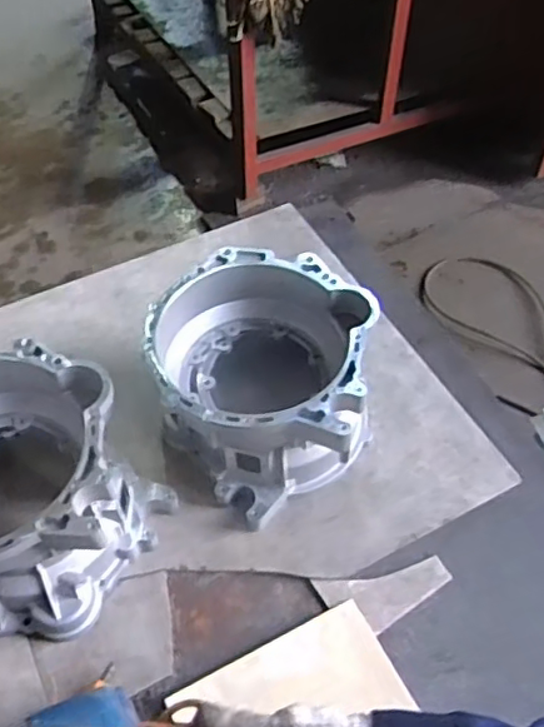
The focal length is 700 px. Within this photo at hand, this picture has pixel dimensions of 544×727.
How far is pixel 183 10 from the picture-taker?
2.517 m

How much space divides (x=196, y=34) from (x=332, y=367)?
1.807 meters

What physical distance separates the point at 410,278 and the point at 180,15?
138.7 centimetres

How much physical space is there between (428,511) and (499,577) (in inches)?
5.35

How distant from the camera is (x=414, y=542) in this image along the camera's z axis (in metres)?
1.023

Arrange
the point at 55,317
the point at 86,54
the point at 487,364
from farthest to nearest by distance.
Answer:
the point at 86,54 > the point at 487,364 > the point at 55,317

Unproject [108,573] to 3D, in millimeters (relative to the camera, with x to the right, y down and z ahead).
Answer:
(-238, 306, 1014)

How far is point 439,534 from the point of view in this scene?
1018 millimetres

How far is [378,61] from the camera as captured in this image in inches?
77.33

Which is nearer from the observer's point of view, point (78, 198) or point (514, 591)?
point (514, 591)

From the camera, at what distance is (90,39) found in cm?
265.4

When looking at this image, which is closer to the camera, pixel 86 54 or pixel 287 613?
pixel 287 613

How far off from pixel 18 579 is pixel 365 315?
24.08 inches

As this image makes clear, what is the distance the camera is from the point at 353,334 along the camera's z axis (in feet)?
3.235

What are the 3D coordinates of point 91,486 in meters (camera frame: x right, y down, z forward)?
(-0.226, 0.154, 0.875)

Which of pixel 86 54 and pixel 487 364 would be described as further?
pixel 86 54

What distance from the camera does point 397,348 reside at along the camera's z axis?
123.9cm

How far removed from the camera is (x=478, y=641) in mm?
941

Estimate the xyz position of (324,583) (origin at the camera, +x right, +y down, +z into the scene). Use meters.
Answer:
(0.076, 0.319, 1.009)

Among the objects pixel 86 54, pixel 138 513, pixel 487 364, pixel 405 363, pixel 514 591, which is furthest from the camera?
pixel 86 54

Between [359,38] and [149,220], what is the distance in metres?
0.782

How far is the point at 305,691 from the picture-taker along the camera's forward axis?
35.68 inches

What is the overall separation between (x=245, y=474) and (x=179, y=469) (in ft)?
0.474
